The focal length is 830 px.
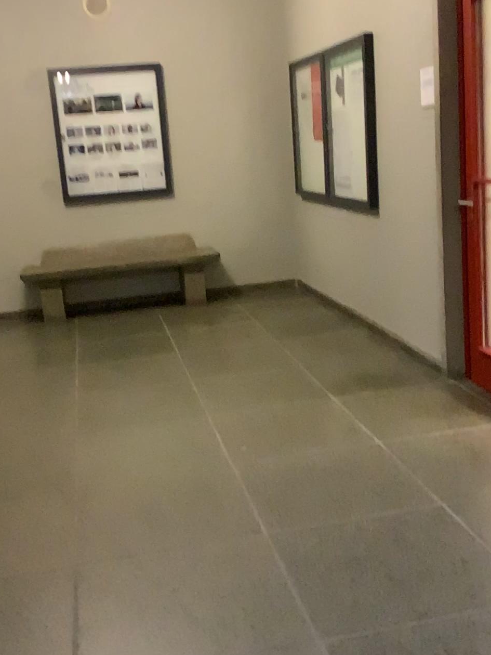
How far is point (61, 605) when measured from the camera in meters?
2.62

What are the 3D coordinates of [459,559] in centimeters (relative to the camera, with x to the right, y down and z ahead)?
(69, 74, 271)

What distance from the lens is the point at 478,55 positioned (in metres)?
4.22

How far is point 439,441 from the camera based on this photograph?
3.64 m

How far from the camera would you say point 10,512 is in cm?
329

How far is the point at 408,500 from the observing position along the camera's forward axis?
3.13 meters

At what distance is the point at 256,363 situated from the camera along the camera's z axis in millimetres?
4998

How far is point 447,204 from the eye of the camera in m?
4.37

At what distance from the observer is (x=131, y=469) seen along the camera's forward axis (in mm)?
3624

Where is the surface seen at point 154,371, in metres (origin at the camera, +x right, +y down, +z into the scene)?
(-0.55, 0.27, 5.00)

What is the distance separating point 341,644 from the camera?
91.6 inches

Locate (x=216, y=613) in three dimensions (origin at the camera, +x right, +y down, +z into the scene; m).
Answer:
(-0.09, 0.86, 2.52)
